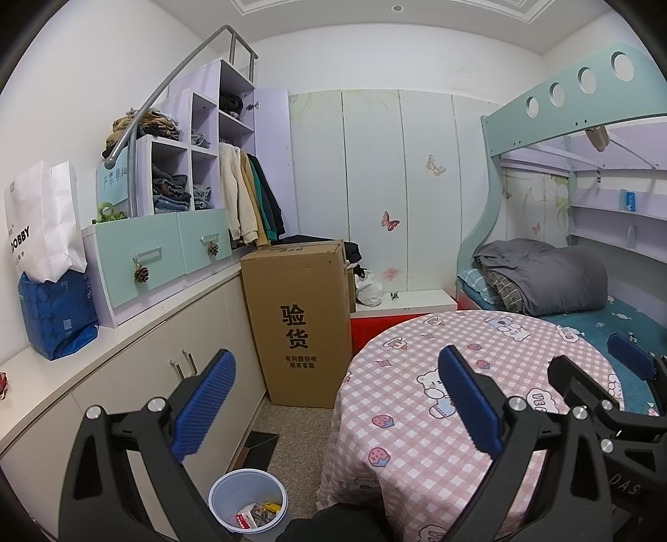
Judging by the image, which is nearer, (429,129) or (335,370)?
(335,370)

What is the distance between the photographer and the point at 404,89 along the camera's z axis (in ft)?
4.522

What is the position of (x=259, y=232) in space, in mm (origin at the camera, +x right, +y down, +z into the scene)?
(-384, -233, 1243)

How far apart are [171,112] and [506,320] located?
1.442 metres

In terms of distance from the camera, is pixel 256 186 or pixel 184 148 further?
pixel 256 186

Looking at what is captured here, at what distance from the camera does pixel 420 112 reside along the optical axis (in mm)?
1416

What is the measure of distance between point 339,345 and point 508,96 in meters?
2.174

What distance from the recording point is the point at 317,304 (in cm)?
107.8

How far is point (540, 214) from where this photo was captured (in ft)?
4.841

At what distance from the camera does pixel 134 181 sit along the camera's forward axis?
1.958 feet

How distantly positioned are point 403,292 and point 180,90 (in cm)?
193.8

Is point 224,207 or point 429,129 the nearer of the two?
point 224,207

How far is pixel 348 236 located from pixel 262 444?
1.337m

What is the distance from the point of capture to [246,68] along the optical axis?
133.9 centimetres

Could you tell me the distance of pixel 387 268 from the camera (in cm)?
172.9

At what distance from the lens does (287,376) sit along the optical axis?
119.7cm

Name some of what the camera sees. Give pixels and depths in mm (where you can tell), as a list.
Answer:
- round table [438, 450]: 249 mm
- cardboard box [298, 321]: 1106 mm
- bin [248, 507]

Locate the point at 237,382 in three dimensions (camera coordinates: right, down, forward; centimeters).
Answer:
(-41.9, 44.7, 98.3)
